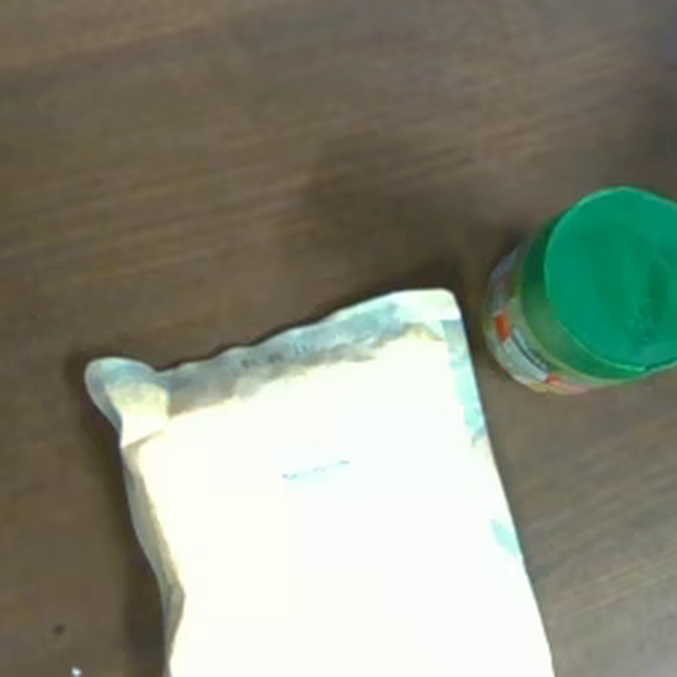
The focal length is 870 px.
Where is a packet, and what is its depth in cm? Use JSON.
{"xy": [315, 489], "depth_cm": 32.5}
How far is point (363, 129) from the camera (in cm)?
39.1
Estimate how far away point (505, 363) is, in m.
0.354
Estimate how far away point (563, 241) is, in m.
0.300
